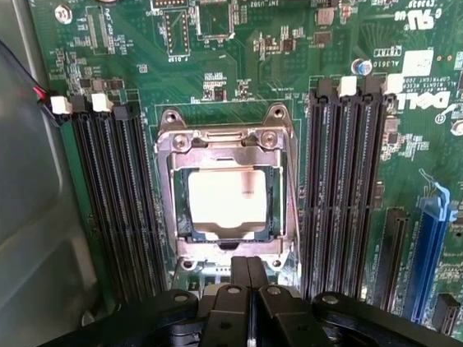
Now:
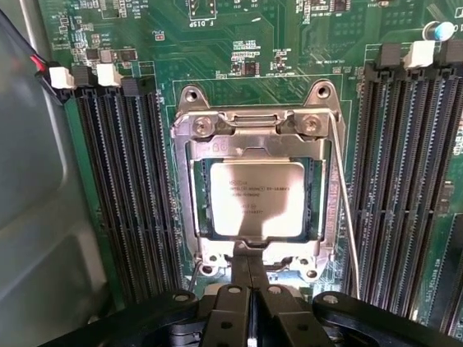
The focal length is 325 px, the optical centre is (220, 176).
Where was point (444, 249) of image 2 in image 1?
[381, 237]
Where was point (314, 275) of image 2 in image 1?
[279, 264]
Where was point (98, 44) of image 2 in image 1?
[90, 75]
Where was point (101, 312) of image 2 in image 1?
[93, 309]
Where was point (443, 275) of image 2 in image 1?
[382, 259]
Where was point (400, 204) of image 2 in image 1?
[344, 201]
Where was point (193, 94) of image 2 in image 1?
[172, 115]
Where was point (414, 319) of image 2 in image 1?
[364, 298]
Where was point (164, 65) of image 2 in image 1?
[148, 92]
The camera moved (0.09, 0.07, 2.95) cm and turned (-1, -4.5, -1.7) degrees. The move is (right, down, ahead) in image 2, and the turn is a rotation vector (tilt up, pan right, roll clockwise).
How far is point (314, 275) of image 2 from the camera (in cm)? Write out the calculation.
Same point in image 1: (279, 264)
Lens distortion: small
Without the rotation = (279, 264) rotated by (1, 4.5, 1.7) degrees = (303, 262)
Shift in y = 262 − 275 = -13 px
Pixels from centre = 262 − 176 = 86 px
Depth = (focal length × move down − pixels from centre × move ahead) ÷ shift = (325 × 0.07 − 86 × 2.95) ÷ (-13) = (22.75 − 253.7) ÷ (-13) = -230.95 ÷ (-13) = 17.8 cm
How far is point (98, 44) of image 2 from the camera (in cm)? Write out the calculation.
Same point in image 1: (90, 75)
Lens distortion: small
Without the rotation = (90, 75) rotated by (1, 4.5, 1.7) degrees = (121, 68)
Shift in y = 68 − 44 = 24 px
Pixels from centre = 68 − 176 = -108 px
Depth = (focal length × move down − pixels from centre × move ahead) ÷ shift = (325 × 0.07 − (-108) × 2.95) ÷ 24 = (22.75 − (-318.6)) ÷ 24 = 341.35 ÷ 24 = 14.2 cm
